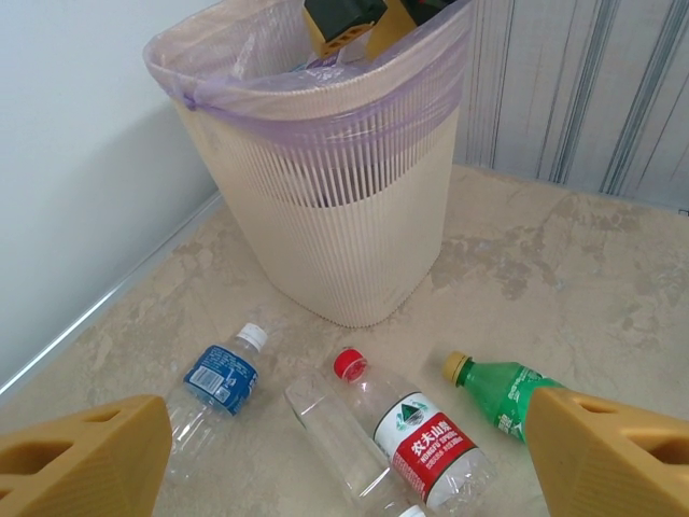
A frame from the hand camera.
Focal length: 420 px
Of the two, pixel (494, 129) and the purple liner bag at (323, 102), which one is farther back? Pixel (494, 129)
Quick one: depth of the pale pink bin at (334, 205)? 33.6 cm
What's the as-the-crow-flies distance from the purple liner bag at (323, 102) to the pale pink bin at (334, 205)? 9.1 cm
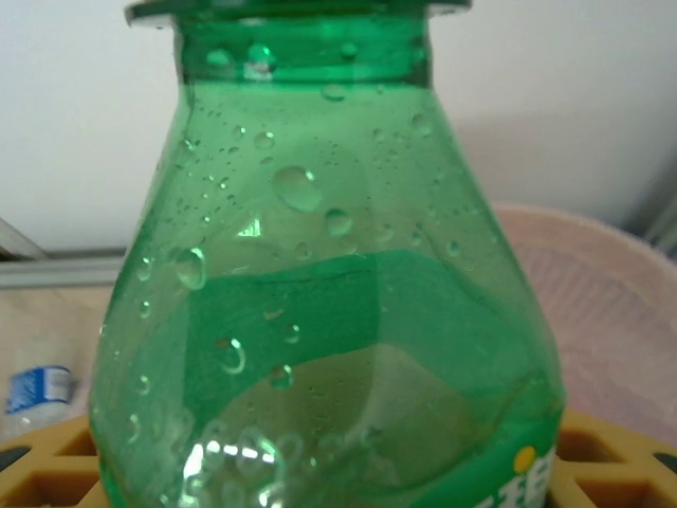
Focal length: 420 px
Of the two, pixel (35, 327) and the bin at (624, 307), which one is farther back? Pixel (35, 327)
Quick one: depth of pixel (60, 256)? 71.6 cm
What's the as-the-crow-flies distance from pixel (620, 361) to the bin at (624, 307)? 3.4 cm
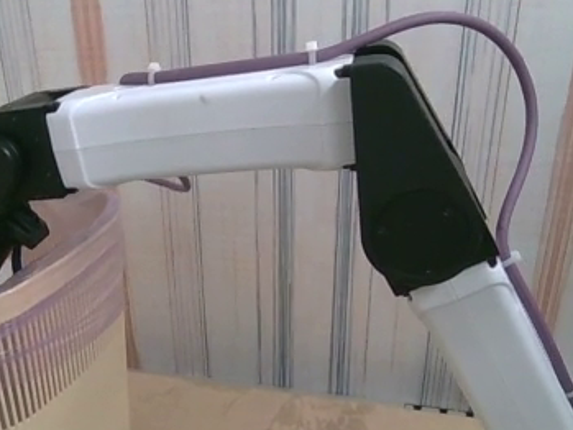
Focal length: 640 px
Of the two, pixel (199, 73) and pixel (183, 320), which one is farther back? Pixel (183, 320)
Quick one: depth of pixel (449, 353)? 40.0 cm
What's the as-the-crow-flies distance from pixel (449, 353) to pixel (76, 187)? 25.2 cm
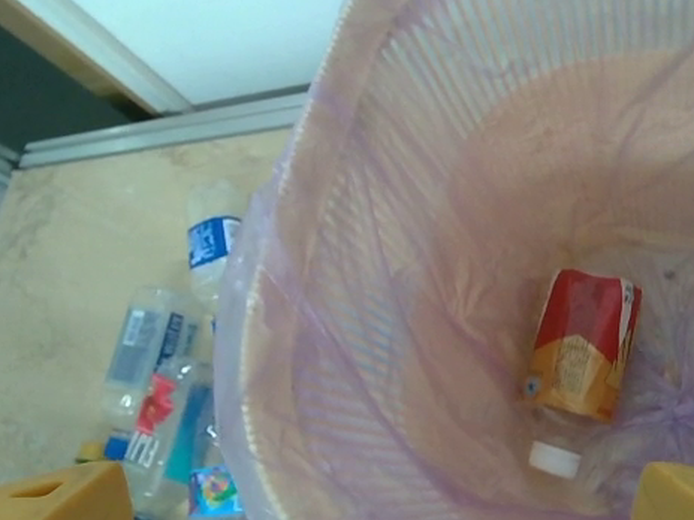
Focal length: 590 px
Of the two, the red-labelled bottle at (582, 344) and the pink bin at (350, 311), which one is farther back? The red-labelled bottle
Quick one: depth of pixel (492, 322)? 34.2 cm
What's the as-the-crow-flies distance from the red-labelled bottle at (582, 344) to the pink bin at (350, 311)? 21.4 cm
